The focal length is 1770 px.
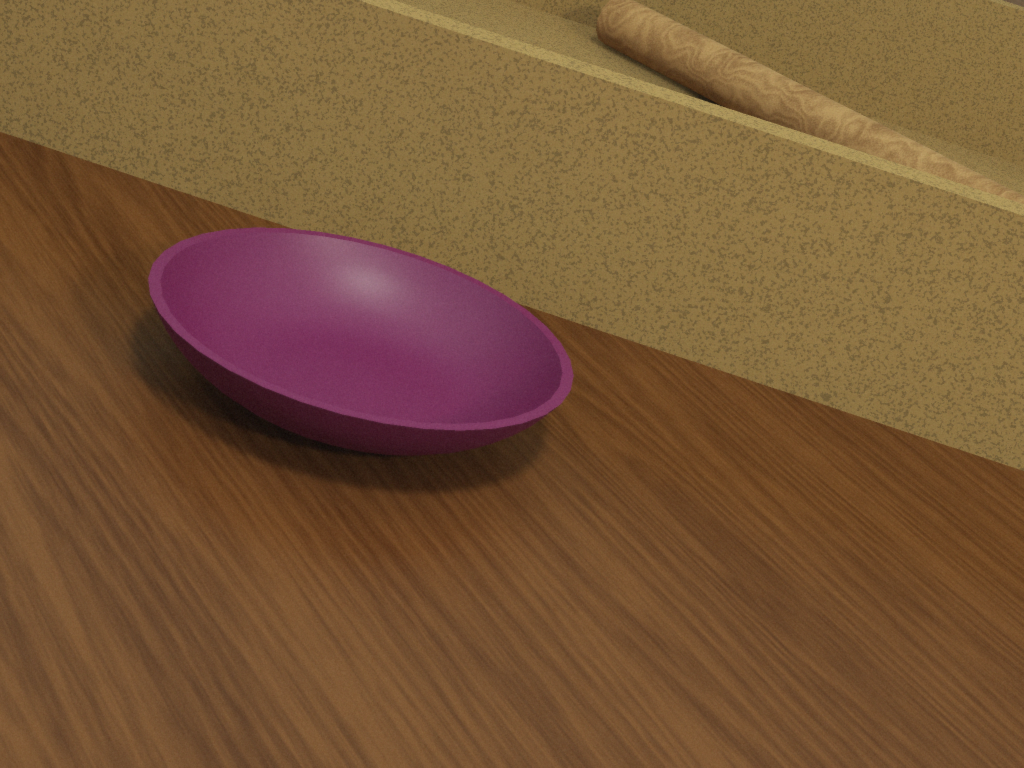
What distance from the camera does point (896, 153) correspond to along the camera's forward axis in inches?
29.66

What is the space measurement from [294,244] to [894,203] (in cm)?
17.4

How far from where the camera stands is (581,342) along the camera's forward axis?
534 millimetres

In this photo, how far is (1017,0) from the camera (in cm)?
141.5

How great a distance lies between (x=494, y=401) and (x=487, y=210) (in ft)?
0.31

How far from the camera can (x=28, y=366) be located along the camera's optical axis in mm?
425

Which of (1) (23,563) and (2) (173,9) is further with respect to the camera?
(2) (173,9)

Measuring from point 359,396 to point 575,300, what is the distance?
0.373 ft

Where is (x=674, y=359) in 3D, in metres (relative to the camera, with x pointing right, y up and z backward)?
(0.050, 0.007, -0.542)

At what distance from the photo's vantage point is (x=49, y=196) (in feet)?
1.71

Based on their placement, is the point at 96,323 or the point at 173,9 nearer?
the point at 96,323

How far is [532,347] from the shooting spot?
472mm

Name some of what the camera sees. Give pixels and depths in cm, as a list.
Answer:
- bowl [357, 340]: 48.1 cm

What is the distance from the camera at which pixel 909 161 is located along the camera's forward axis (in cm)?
74.9

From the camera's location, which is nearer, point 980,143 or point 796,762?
point 796,762

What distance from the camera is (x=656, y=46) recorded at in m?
0.84

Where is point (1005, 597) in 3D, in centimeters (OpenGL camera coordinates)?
(12.8, -5.5, -46.0)

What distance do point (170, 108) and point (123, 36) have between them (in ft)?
0.08
